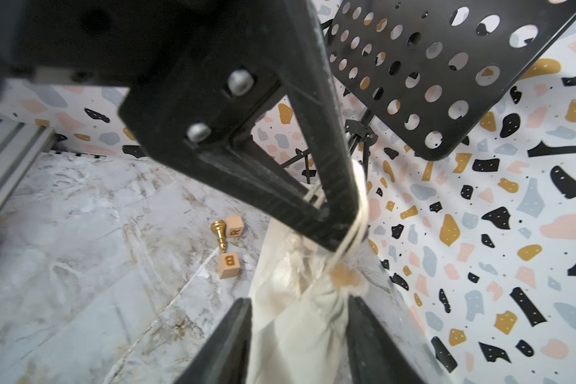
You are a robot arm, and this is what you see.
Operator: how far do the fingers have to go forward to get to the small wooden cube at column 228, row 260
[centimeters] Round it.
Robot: 24
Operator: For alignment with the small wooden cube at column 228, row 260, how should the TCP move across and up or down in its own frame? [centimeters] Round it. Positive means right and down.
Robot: (-13, 21)
